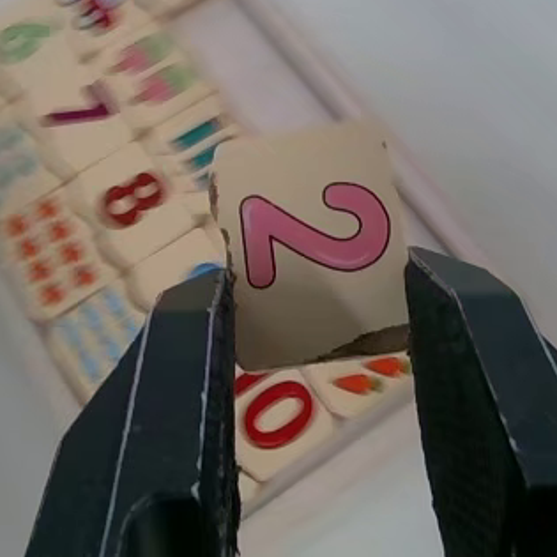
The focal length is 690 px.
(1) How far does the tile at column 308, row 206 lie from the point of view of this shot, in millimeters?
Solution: 99
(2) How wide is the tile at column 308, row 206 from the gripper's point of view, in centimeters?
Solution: 2.5
